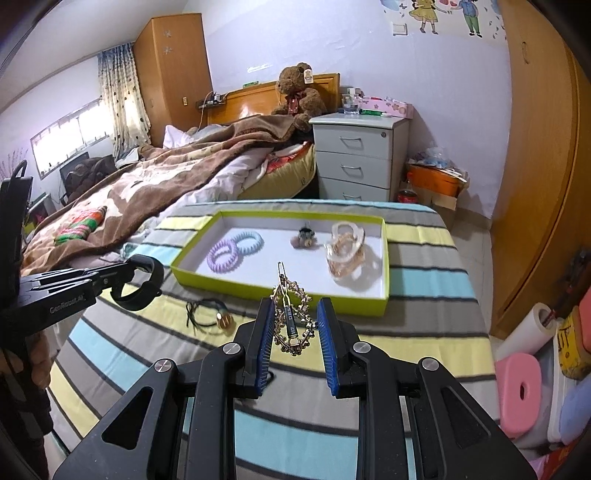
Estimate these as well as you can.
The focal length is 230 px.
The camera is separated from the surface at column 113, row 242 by 52.0 cm.
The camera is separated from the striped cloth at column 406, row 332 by 20.2 cm.
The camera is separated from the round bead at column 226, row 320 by 23.3 cm.
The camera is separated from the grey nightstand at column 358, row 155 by 93.2 cm.
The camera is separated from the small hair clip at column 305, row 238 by 31.8 cm.
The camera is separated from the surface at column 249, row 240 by 35.4 cm.
